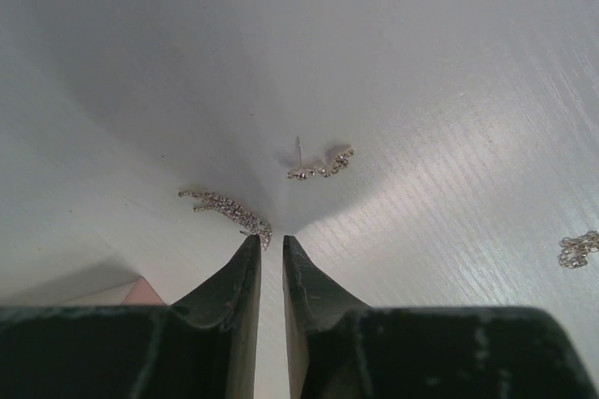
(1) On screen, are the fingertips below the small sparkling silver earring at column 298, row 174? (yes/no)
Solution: yes
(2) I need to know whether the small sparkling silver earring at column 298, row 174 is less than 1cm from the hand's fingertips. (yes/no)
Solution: no
